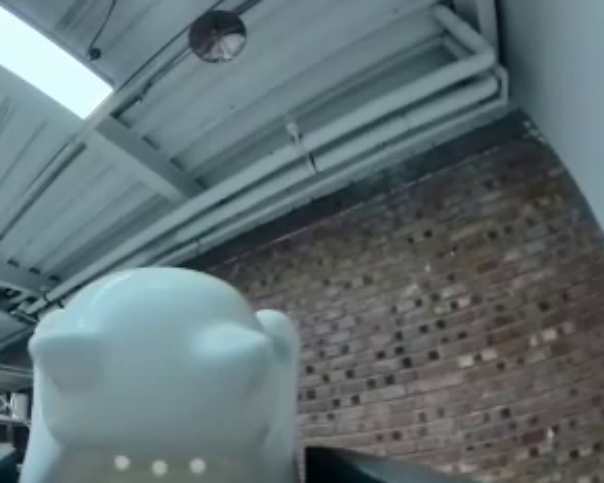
[request] How far into the scene is the point at (247, 247), counting from the camera in m? Number only.
[reply] 1.93
[request] What's the camera depth reading for the point at (3, 143) in m? Number only.
[reply] 1.19
[request] What's the range from the camera to the point at (383, 191) in m? Number only.
[reply] 1.78
[request] Compute the norm of the vector from the point at (256, 55) to the point at (228, 180). Answer in m. Number only.
[reply] 0.62
[request] How far apart, point to point, are the point at (352, 187) and the point at (383, 191) in m? Number only.
[reply] 0.17
[request] Does the point at (191, 122) sit beyond the 2.1 m mark from the camera? Answer yes or no.
[reply] no
[request] Please compare the point at (352, 187) and the point at (256, 55) and say which is nearer to the camera.
[reply] point at (256, 55)
